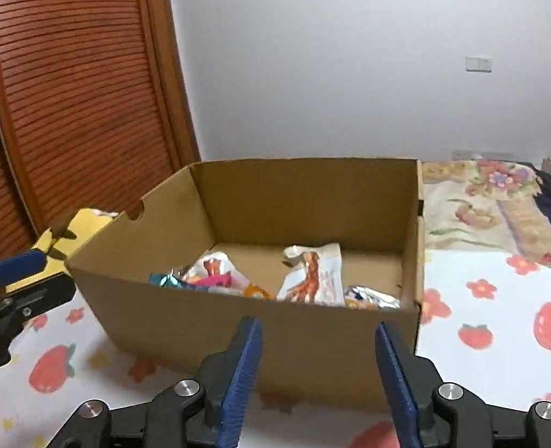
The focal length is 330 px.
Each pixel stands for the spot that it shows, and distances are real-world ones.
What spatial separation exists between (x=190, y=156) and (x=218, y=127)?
306mm

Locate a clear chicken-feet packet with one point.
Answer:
[313,279]

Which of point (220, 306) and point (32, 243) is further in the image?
point (32, 243)

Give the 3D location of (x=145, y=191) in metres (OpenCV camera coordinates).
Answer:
(-0.502, -0.128, 1.213)

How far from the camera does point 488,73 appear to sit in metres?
1.562

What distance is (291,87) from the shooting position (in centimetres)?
205.6

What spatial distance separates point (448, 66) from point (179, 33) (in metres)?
1.843

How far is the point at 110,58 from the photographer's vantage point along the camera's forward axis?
0.972 metres

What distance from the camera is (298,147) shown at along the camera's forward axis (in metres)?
2.260

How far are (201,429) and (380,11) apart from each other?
6.977ft

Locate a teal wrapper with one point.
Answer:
(167,281)

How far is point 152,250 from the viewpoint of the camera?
38.2 centimetres

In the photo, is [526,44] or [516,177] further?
[526,44]

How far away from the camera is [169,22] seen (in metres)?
1.949

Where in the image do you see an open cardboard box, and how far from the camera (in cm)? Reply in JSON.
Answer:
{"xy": [197, 320], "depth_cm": 22.1}

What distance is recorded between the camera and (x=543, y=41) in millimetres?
1292

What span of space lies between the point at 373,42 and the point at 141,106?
138.9cm

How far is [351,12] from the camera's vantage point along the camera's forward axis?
167.6 cm

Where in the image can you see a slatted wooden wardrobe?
[56,61]

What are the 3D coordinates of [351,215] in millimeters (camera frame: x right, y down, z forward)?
(92, -11, 399)

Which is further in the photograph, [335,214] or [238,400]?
[335,214]
